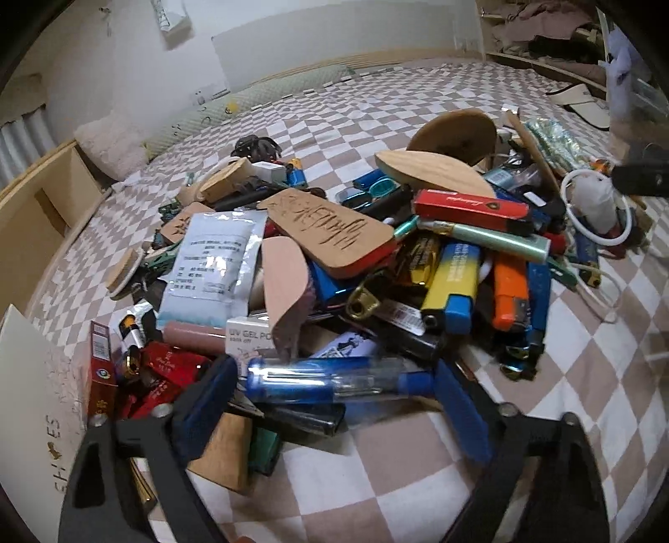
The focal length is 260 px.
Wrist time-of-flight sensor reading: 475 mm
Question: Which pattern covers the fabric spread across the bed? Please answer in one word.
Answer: Checkered

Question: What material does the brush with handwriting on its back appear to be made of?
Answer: Light brown wood

Question: What distance separates the checked bedspread at (418, 480) from the camera? Use cm. Number only.
Answer: 8.9

Question: Given pixel (423, 339) and pixel (243, 102), return the one closer to the camera.
Answer: pixel (423, 339)

Question: What depth would a depth sensor at the camera report for pixel (274, 317)? Use cm. Number only.
Answer: 11.5

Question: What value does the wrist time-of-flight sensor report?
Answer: 475 mm

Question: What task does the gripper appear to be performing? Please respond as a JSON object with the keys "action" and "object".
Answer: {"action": "picking up or holding", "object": "clear and blue cylindrical item"}

